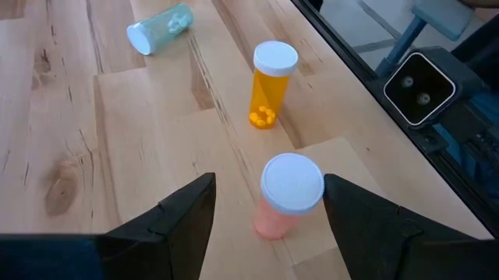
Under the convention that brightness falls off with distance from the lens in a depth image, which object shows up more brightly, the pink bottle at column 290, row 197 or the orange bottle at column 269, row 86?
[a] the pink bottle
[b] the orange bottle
[a] the pink bottle
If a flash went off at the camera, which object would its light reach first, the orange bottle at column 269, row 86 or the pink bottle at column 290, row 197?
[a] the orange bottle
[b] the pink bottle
[b] the pink bottle
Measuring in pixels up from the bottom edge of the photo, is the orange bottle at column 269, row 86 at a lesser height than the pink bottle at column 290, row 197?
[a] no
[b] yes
[a] no
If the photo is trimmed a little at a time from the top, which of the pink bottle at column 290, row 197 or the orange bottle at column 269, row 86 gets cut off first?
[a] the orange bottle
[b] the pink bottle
[a] the orange bottle
